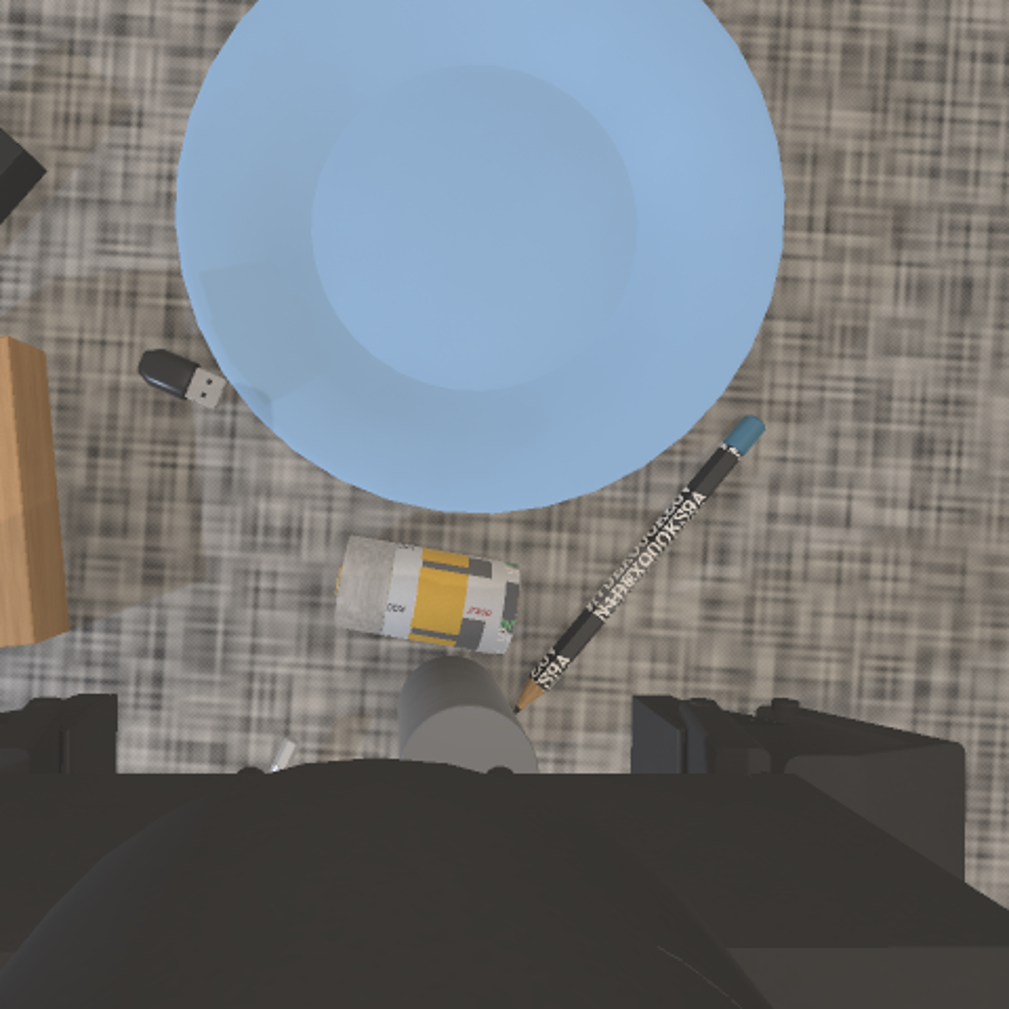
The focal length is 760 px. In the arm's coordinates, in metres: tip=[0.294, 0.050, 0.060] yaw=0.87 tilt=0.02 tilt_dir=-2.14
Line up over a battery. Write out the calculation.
Battery: pixel (427, 595)
Going straight down, the gripper lands at: (384, 630)
Gap right in the image ≈ 0.015 m
Gap up in the image ≈ 0.016 m
Image right, in the arm's axes = (cos(yaw), sin(yaw)) = (cos(0.87), sin(0.87)) = (0.645, 0.764)
Image up, in the arm's axes = (-sin(yaw), cos(yaw)) = (-0.764, 0.645)
Move = gap right × image right + gap up × image up = 0.015 × (0.645, 0.764) + 0.016 × (-0.764, 0.645) = (-0.003, 0.022) m
Target = tip + move = (0.294, 0.050) + (-0.003, 0.022) = (0.291, 0.072) m
Distance to move = √((-0.003)² + 0.022²) = 0.022 m
Lined up to begin with (within 0.02 m)? 0.022 ≥ 0.02, so no
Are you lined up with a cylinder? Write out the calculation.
Cylinder: pixel (461, 719)
Going straight down, the gripper lands at: (384, 630)
Gap right in the image ≈ 0.023 m
Gap up in the image ≈ -0.013 m
Image right, in the arm's axes = (cos(yaw), sin(yaw)) = (cos(0.87), sin(0.87)) = (0.645, 0.764)
Image up, in the arm's axes = (-sin(yaw), cos(yaw)) = (-0.764, 0.645)
Move = gap right × image right + gap up × image up = 0.023 × (0.645, 0.764) + (-0.013) × (-0.764, 0.645) = (0.025, 0.009) m
Target = tip + move = (0.294, 0.050) + (0.025, 0.009) = (0.319, 0.059) m
Distance to move = √(0.025² + 0.009²) = 0.027 m
Lined up (within 0.02 m)? 0.027 ≥ 0.02, so no
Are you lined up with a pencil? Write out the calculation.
Pencil: pixel (642, 560)
Going straight down, the gripper lands at: (384, 630)
Gap right in the image ≈ 0.095 m
Gap up in the image ≈ 0.027 m
Image right, in the arm's axes = (cos(yaw), sin(yaw)) = (cos(0.87), sin(0.87)) = (0.645, 0.764)
Image up, in the arm's axes = (-sin(yaw), cos(yaw)) = (-0.764, 0.645)
Move = gap right × image right + gap up × image up = 0.095 × (0.645, 0.764) + 0.027 × (-0.764, 0.645) = (0.041, 0.090) m
Target = tip + move = (0.294, 0.050) + (0.041, 0.090) = (0.335, 0.140) m
Distance to move = √(0.041² + 0.090²) = 0.099 m
Lined up (within 0.02 m)? 0.099 ≥ 0.02, so no
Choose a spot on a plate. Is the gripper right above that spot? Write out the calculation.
Plate: pixel (480, 236)
Going straight down, the gripper lands at: (384, 630)
Gap right in the image ≈ 0.035 m
Gap up in the image ≈ 0.148 m
Image right, in the arm's axes = (cos(yaw), sin(yaw)) = (cos(0.87), sin(0.87)) = (0.645, 0.764)
Image up, in the arm's axes = (-sin(yaw), cos(yaw)) = (-0.764, 0.645)
Move = gap right × image right + gap up × image up = 0.035 × (0.645, 0.764) + 0.148 × (-0.764, 0.645) = (-0.090, 0.122) m
Target = tip + move = (0.294, 0.050) + (-0.090, 0.122) = (0.204, 0.172) m
Distance to move = √((-0.090)² + 0.122²) = 0.152 m
Lined up (within 0.02 m)? 0.152 ≥ 0.02, so no
